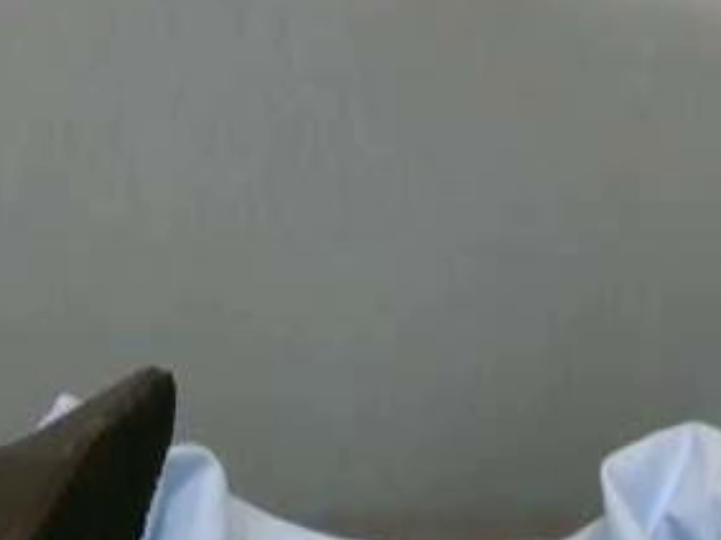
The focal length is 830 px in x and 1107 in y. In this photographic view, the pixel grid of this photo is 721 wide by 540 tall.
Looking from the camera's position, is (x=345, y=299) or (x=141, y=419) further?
(x=345, y=299)

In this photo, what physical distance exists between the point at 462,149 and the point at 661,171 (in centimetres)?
17.3

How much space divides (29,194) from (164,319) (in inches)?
4.04

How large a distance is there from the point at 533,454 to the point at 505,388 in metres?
0.054

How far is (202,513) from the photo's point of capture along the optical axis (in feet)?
1.168

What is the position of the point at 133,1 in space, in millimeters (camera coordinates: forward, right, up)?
(554, -141, 125)

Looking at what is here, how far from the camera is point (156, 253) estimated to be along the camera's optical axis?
58.0 cm

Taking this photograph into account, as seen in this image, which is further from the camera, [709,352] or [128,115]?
[709,352]

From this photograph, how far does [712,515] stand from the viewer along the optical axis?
399mm

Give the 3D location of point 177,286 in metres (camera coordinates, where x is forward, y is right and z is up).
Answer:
(0.586, -0.125, -0.010)

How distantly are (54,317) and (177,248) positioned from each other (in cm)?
8.7

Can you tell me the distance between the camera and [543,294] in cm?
65.6

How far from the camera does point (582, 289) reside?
2.177ft

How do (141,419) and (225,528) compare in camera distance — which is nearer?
(141,419)

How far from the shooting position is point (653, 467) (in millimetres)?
432

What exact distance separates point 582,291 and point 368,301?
179mm

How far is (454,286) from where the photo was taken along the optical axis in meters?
0.636

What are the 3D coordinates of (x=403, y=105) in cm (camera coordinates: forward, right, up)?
(60.5, 3.2, 8.6)

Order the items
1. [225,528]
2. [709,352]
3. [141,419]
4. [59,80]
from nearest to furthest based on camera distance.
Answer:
[141,419] < [225,528] < [59,80] < [709,352]

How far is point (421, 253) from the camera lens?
625mm

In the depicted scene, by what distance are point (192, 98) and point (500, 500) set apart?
13.33 inches

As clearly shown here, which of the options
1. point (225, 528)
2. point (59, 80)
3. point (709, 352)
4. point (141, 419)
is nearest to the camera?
point (141, 419)

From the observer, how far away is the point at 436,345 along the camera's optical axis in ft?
2.101
